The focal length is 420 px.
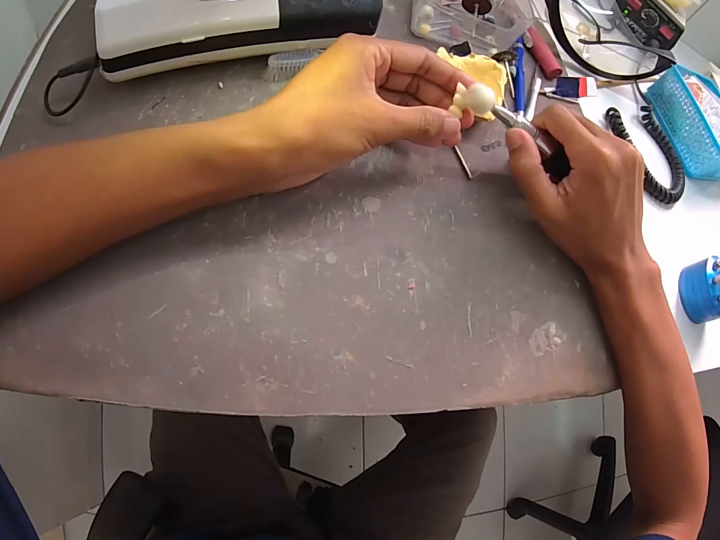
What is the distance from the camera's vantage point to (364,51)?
20.5 cm

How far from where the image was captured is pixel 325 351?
8.64 inches

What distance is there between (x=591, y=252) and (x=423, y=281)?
0.116 metres

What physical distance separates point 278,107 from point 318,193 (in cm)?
6.8

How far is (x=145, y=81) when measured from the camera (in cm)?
24.1

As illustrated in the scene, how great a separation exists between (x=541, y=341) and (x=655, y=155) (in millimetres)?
293

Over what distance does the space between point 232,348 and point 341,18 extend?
8.63 inches

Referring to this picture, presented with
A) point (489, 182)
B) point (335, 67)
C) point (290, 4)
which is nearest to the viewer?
point (335, 67)

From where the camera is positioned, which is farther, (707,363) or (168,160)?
(707,363)

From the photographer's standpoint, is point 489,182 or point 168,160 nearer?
point 168,160

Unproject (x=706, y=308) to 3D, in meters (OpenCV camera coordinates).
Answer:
(0.317, 0.033, 0.280)

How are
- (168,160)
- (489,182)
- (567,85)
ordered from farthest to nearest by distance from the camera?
(567,85), (489,182), (168,160)

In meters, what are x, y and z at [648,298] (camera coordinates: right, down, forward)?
(0.200, 0.019, 0.237)

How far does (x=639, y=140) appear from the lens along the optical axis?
363 mm

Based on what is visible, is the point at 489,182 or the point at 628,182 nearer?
the point at 628,182

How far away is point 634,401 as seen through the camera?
246mm

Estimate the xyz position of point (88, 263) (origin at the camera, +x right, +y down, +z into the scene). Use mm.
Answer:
(-156, -4, 201)

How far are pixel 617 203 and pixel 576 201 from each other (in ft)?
0.095

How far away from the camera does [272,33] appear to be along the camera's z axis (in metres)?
0.235

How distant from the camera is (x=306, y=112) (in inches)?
7.50

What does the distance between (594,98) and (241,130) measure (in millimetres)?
365

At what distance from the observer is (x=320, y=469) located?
0.896 metres

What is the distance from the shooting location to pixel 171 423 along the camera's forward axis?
461 mm
